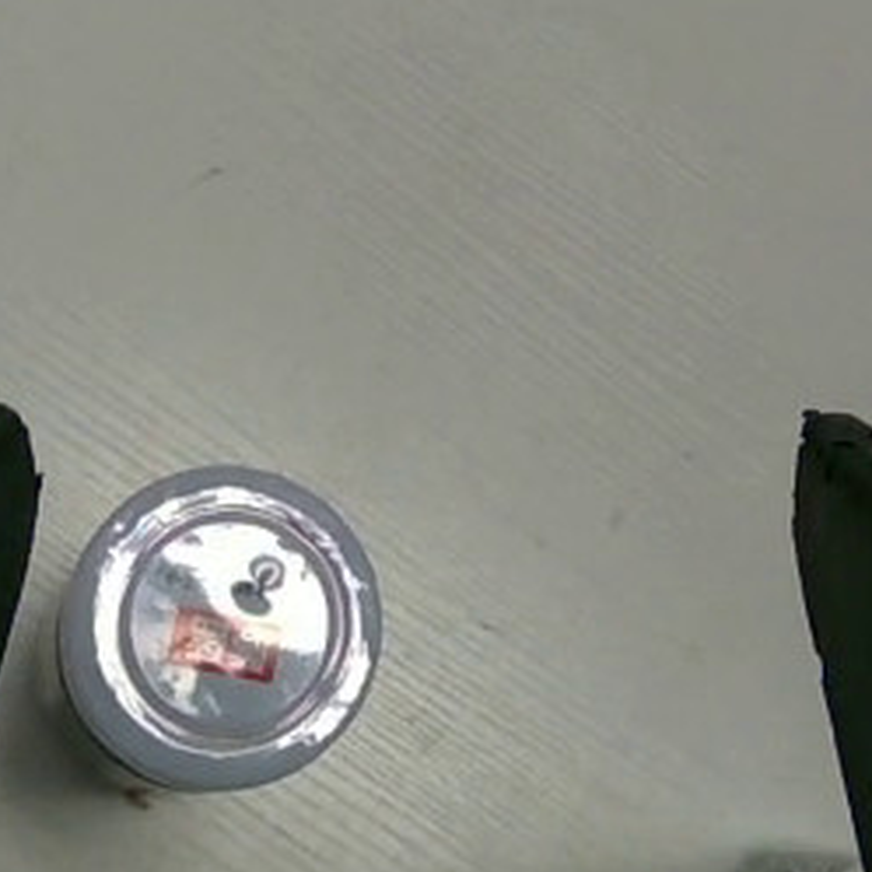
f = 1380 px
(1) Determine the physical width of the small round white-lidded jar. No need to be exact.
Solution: ~6 centimeters.
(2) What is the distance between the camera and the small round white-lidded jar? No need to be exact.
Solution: ~26 centimeters.
